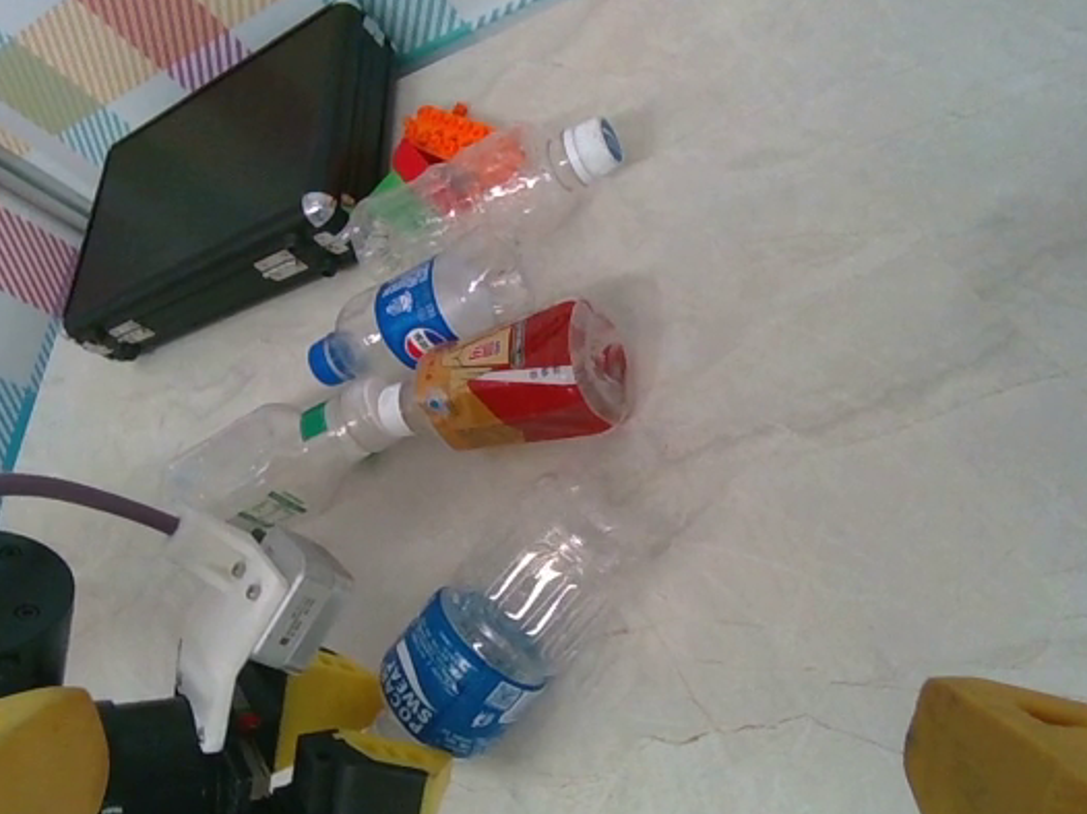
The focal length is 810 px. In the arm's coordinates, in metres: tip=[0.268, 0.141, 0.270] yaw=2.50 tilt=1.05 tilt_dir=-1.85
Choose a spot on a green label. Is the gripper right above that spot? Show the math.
Green label: pixel (315, 420)
Going straight down, the gripper lands at: (888, 807)
Gap right in the image ~ -0.250 m
Gap up in the image ~ 0.205 m
Image right, in the arm's axes = (cos(yaw), sin(yaw)) = (cos(2.50), sin(2.50)) = (-0.801, 0.598)
Image up, in the arm's axes = (-sin(yaw), cos(yaw)) = (-0.598, -0.801)
Move = gap right * image right + gap up * image up = -0.250 * (-0.801, 0.598) + 0.205 * (-0.598, -0.801) = (0.078, -0.314) m
New position = tip + move = (0.268, 0.141) + (0.078, -0.314) = (0.346, -0.173) m
Length of the move = sqrt(0.078**2 + (-0.314)**2) = 0.324 m
Lined up (within 0.02 m)? 0.324 >= 0.02, so no
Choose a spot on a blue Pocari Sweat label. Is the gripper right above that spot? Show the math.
Blue Pocari Sweat label: pixel (447, 697)
Going straight down, the gripper lands at: (888, 807)
Gap right in the image ~ -0.144 m
Gap up in the image ~ 0.042 m
Image right, in the arm's axes = (cos(yaw), sin(yaw)) = (cos(2.50), sin(2.50)) = (-0.801, 0.598)
Image up, in the arm's axes = (-sin(yaw), cos(yaw)) = (-0.598, -0.801)
Move = gap right * image right + gap up * image up = -0.144 * (-0.801, 0.598) + 0.042 * (-0.598, -0.801) = (0.090, -0.120) m
New position = tip + move = (0.268, 0.141) + (0.090, -0.120) = (0.358, 0.021) m
Length of the move = sqrt(0.090**2 + (-0.120)**2) = 0.150 m
Lined up (within 0.02 m)? 0.150 >= 0.02, so no
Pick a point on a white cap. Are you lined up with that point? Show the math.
White cap: pixel (594, 149)
Going straight down, the gripper lands at: (888, 807)
Gap right in the image ~ -0.068 m
Gap up in the image ~ 0.314 m
Image right, in the arm's axes = (cos(yaw), sin(yaw)) = (cos(2.50), sin(2.50)) = (-0.801, 0.598)
Image up, in the arm's axes = (-sin(yaw), cos(yaw)) = (-0.598, -0.801)
Move = gap right * image right + gap up * image up = -0.068 * (-0.801, 0.598) + 0.314 * (-0.598, -0.801) = (-0.133, -0.292) m
New position = tip + move = (0.268, 0.141) + (-0.133, -0.292) = (0.135, -0.151) m
Length of the move = sqrt((-0.133)**2 + (-0.292)**2) = 0.321 m
Lined up (within 0.02 m)? 0.321 >= 0.02, so no
